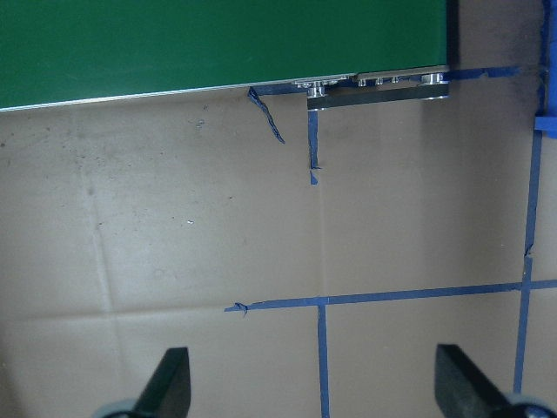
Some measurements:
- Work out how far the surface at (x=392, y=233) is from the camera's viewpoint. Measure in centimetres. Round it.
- Around 45 cm.
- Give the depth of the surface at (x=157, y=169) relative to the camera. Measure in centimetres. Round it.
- 44 cm, roughly.
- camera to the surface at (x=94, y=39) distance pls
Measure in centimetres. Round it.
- That's 34 cm.
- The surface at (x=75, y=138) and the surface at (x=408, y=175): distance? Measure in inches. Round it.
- Best guess: 14 in.
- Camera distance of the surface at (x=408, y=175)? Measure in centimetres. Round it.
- Maybe 44 cm.
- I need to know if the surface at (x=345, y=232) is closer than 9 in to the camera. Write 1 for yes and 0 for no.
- 0
